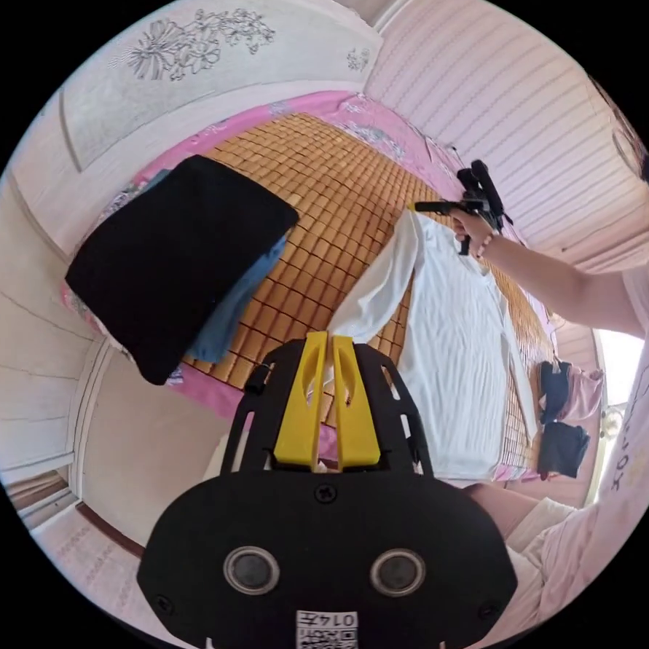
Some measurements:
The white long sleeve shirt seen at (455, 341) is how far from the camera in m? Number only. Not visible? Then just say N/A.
0.434
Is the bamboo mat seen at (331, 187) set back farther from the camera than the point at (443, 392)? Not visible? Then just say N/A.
yes
